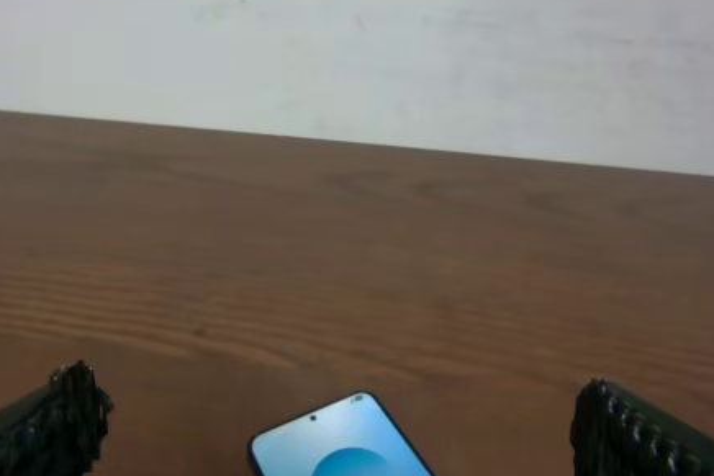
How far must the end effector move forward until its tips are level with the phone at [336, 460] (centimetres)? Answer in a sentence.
The remaining forward travel before the fingers are even with the phone at [336, 460] is 11 cm.
